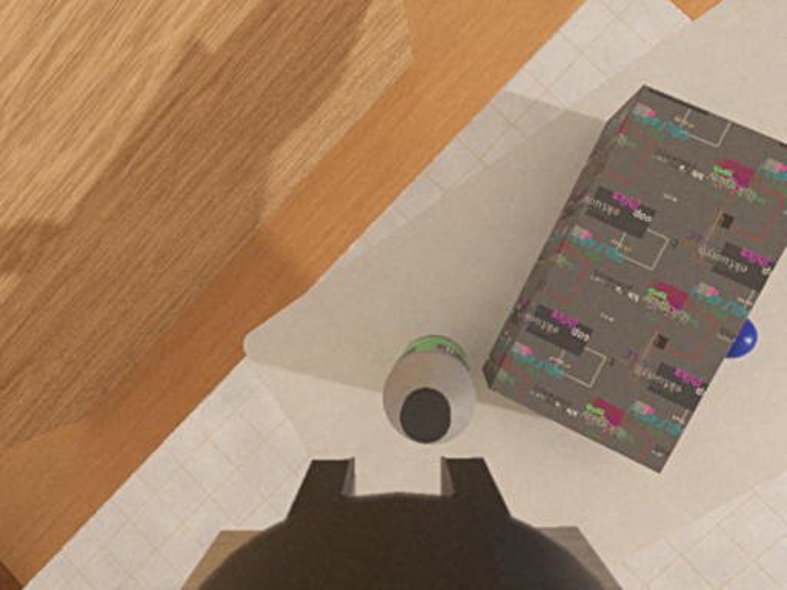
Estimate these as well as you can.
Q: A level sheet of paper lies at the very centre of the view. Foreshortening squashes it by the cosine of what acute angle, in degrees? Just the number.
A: 7
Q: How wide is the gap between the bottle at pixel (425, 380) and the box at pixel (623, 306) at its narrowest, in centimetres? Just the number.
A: 1.0
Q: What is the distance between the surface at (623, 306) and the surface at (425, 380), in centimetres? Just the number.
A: 14.7
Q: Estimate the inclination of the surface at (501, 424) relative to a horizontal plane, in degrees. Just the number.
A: 0
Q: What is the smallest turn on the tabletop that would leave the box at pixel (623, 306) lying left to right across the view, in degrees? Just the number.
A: 64
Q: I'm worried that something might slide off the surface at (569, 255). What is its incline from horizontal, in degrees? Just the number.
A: 1
